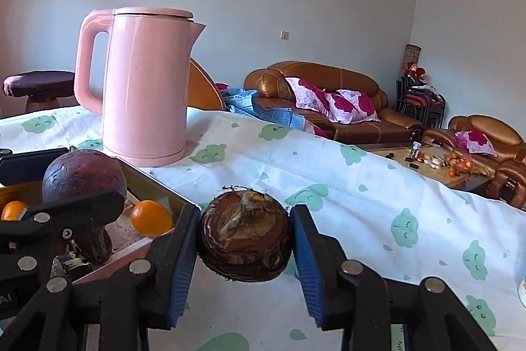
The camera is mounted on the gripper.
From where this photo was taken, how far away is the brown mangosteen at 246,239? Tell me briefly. The brown mangosteen at 246,239 has a depth from the camera of 0.099 metres.
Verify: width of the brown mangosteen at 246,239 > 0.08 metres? no
